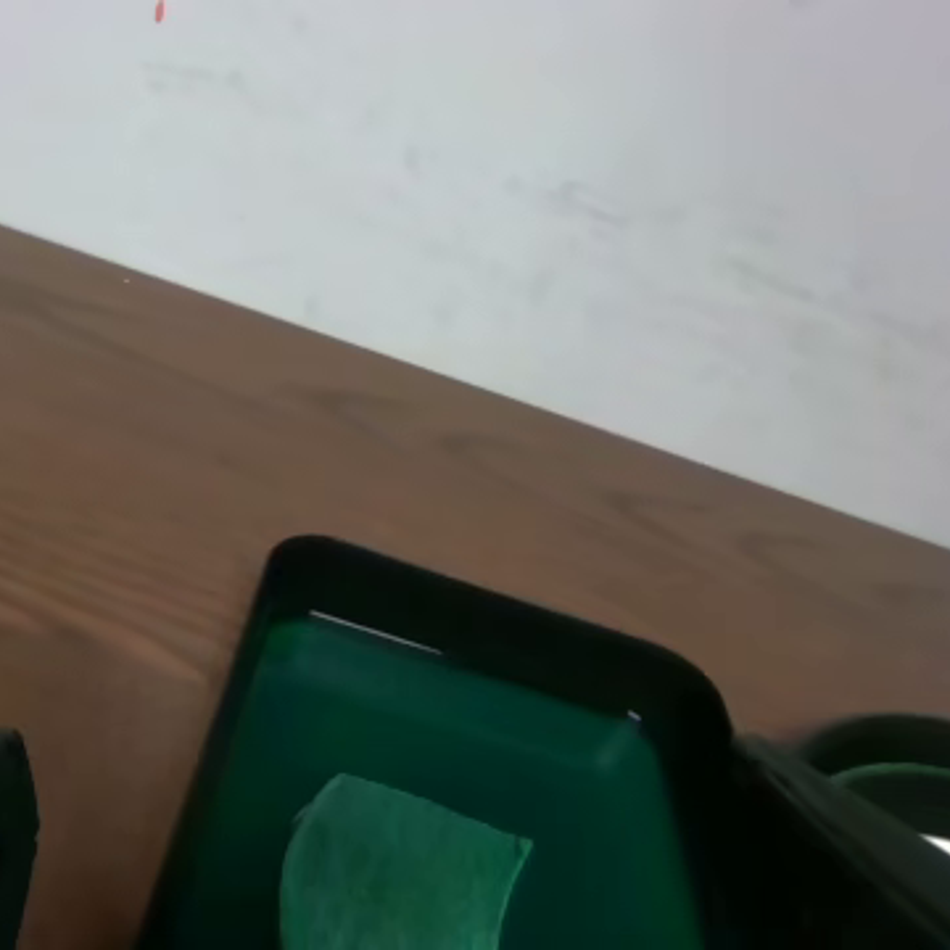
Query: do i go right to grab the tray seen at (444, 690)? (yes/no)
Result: Yes
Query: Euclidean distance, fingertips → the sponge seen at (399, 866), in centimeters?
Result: 17.0 centimeters
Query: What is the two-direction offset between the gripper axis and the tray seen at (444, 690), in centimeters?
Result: 3.0 centimeters right / 16.0 centimeters down
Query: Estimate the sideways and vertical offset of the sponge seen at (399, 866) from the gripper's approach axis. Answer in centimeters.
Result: 0.9 centimeters right / 13.7 centimeters down
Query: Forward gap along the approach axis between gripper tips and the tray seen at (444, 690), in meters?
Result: 0.206 meters
